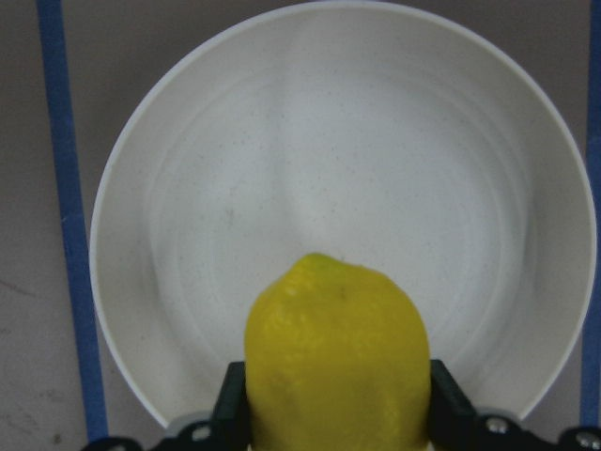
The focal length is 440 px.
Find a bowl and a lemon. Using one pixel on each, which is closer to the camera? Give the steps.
Bowl: at (366, 133), depth ≈ 18.8 cm
Lemon: at (336, 349), depth ≈ 12.9 cm
Comparison: 12.9 < 18.8
Answer: lemon
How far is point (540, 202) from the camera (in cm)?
18.6
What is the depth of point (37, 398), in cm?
20.2
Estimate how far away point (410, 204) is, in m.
0.193
